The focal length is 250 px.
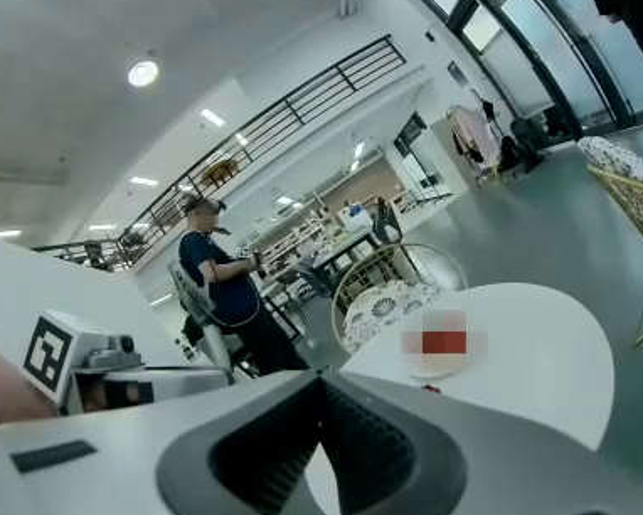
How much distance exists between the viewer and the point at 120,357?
20.0cm

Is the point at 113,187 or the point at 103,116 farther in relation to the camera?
the point at 113,187

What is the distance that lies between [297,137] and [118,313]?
160.01 inches

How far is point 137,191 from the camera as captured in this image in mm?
5455

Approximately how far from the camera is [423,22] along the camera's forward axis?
125.73 inches

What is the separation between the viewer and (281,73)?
4.531m

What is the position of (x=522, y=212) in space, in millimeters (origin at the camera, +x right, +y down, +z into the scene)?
(2195, -480, 2326)

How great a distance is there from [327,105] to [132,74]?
357.1cm

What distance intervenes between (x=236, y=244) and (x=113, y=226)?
3790mm

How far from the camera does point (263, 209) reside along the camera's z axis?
529.0cm

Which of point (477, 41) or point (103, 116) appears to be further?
point (103, 116)

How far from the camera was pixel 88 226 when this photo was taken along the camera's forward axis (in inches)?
208.46

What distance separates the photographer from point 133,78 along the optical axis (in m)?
3.166

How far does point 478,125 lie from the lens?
10.976ft

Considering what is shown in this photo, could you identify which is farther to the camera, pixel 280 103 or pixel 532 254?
pixel 280 103

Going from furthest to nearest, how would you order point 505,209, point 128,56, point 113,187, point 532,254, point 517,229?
point 113,187 → point 128,56 → point 505,209 → point 517,229 → point 532,254

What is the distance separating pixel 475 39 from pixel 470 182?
8.473ft

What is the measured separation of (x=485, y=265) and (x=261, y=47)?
18.609 feet

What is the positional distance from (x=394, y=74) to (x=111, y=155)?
6219 mm

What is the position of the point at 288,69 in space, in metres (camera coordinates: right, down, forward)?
(-0.686, -3.853, 4.504)

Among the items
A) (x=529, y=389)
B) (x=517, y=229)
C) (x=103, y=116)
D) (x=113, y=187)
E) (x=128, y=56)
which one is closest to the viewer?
(x=529, y=389)

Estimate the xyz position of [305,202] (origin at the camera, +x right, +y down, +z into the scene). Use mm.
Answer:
(-347, -1182, 5413)

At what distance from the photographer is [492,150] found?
11.135 ft
